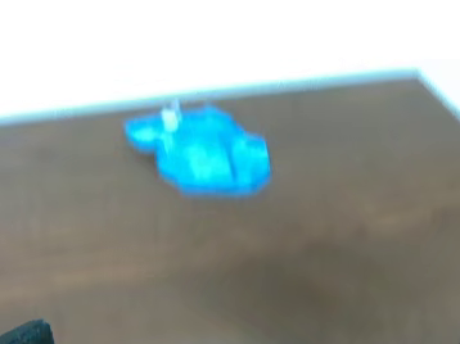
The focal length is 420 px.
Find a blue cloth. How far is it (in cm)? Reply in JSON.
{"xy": [212, 157], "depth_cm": 55.7}
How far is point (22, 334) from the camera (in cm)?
8.4
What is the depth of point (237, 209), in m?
0.55
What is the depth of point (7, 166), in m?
0.59
